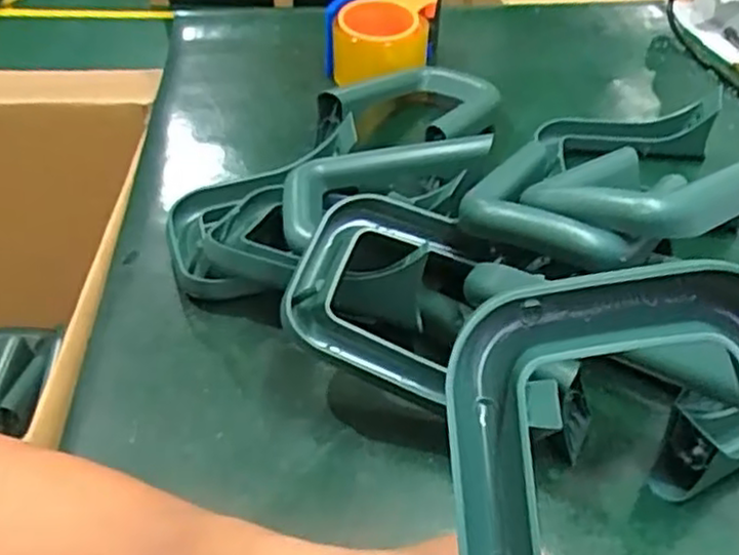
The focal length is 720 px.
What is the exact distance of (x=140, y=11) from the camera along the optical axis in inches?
94.47

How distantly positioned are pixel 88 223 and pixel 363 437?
0.41m

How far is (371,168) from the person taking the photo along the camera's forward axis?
1.740 ft

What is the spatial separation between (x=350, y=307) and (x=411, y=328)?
1.59 inches

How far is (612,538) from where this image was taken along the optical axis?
0.36m

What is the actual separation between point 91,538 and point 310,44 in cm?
61.4

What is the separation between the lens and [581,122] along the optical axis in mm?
613

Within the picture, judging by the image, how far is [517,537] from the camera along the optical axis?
0.23 m

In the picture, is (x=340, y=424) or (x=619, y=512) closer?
(x=619, y=512)

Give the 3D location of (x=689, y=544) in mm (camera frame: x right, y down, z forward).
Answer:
(162, 134, 364)

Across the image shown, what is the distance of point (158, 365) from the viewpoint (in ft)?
1.48

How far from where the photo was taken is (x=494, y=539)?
22.6 cm

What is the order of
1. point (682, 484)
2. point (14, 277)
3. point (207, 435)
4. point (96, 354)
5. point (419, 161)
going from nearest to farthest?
point (682, 484)
point (207, 435)
point (96, 354)
point (419, 161)
point (14, 277)

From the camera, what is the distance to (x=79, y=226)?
0.70m

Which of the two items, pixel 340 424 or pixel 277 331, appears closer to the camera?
pixel 340 424

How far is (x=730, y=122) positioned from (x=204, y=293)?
50.9 centimetres

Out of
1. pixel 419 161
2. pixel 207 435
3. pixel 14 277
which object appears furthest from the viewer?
pixel 14 277

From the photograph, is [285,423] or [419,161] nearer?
[285,423]

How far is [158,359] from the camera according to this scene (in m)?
0.45

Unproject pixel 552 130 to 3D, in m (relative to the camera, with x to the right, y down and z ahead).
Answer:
(0.162, -0.129, 0.618)

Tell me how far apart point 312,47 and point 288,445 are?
513 millimetres

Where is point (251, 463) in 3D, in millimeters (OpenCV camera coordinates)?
(-64, 100, 399)

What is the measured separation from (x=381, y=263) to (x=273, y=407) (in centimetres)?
10.8
